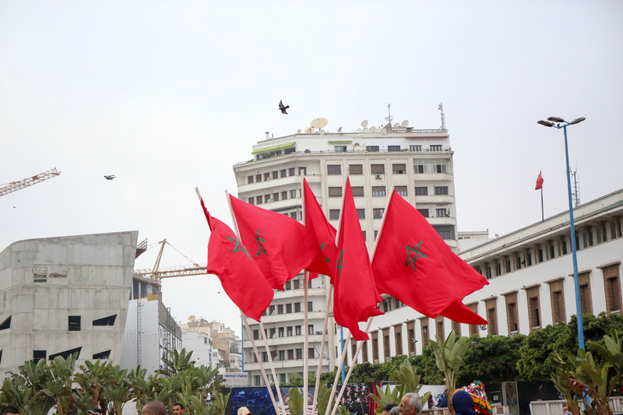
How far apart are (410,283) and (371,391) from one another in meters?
17.5

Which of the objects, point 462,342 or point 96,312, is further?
point 96,312

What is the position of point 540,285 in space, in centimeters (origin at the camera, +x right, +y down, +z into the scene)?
(1160, 394, 4238)

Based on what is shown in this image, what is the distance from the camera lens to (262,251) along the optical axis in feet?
51.7

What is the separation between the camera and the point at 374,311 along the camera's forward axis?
14.0 m

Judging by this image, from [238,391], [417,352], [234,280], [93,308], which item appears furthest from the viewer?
[93,308]

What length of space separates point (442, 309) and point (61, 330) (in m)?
59.1

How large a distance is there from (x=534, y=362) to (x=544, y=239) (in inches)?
325

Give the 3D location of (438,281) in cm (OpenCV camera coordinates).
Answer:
(222, 129, 1460)

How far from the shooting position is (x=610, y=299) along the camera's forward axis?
36.4 metres

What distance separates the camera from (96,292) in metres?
69.8

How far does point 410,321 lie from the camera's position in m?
60.1

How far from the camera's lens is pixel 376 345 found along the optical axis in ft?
227

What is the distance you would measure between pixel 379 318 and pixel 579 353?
152 ft

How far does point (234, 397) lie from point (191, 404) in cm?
273

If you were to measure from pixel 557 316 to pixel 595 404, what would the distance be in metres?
18.6

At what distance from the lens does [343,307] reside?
14.2 metres

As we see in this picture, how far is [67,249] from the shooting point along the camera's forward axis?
2717 inches

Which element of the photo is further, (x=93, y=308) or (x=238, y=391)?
(x=93, y=308)

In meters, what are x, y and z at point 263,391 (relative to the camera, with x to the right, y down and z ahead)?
(-1.83, 7.02, 32.00)

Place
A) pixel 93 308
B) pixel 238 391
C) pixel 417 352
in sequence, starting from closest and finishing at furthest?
pixel 238 391, pixel 417 352, pixel 93 308

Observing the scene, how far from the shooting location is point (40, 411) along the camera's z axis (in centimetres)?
4150

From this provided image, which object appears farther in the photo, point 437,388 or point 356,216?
point 437,388
